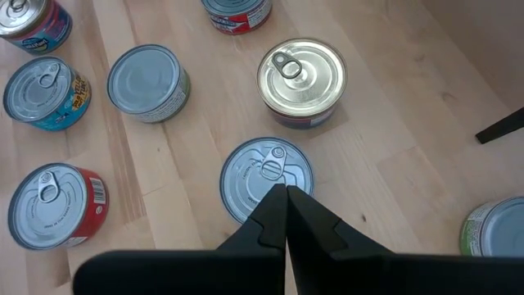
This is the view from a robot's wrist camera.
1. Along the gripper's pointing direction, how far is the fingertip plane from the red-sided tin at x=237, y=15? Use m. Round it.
0.24m
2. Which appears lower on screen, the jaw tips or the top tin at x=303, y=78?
The jaw tips
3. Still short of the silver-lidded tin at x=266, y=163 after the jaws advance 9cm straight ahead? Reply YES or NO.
YES
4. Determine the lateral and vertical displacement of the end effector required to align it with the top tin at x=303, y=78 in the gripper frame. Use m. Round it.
Right: 0.03m, then up: 0.03m
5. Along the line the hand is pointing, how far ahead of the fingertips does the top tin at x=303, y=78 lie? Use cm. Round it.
17cm
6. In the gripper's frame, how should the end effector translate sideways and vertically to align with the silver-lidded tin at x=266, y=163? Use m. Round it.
Left: 0.01m, then down: 0.04m
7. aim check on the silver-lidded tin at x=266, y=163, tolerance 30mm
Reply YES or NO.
NO
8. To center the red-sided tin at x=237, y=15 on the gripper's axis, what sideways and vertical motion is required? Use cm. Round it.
Left: 4cm, then up: 9cm
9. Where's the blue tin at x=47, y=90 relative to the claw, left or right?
Left
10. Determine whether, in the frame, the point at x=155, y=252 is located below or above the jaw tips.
Below
